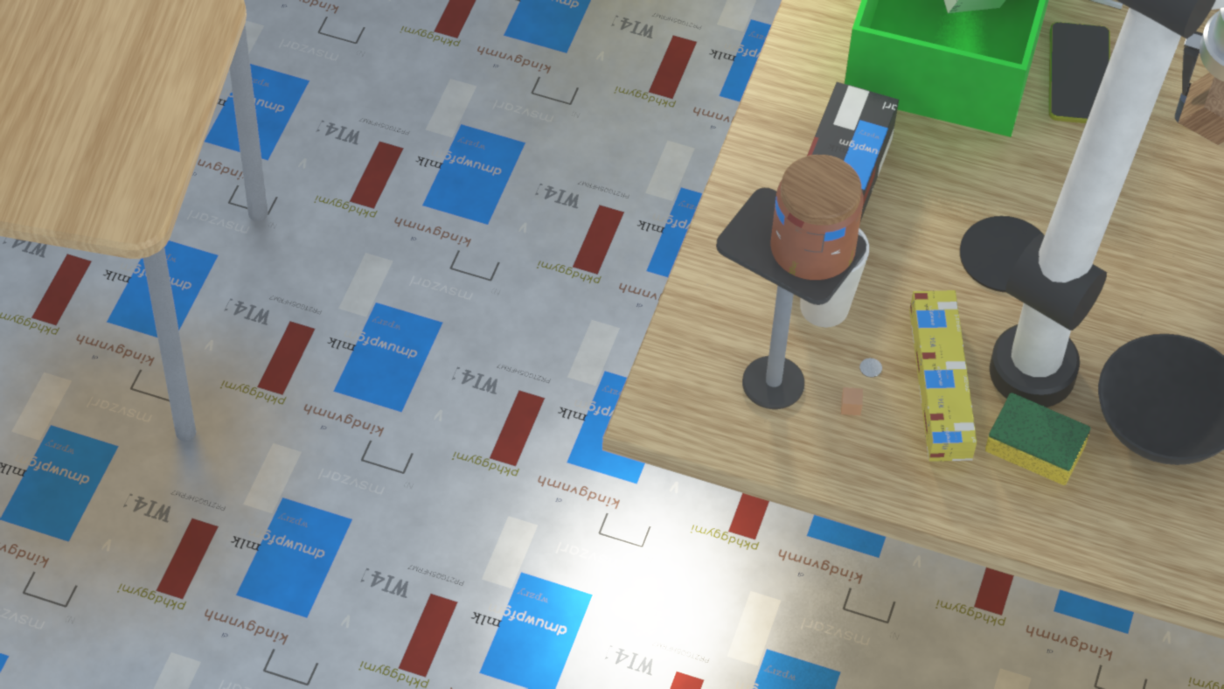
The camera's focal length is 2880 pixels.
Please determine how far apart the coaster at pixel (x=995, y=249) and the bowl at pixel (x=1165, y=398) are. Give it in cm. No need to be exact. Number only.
26

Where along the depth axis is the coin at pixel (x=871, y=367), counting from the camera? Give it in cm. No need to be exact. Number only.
313

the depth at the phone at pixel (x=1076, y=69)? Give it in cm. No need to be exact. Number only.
336

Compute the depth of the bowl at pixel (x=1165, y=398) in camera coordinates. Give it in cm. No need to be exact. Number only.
311

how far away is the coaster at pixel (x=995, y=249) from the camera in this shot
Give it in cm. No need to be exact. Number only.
322

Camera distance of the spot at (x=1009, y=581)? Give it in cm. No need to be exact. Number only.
382

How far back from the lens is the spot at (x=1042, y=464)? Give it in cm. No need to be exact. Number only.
304

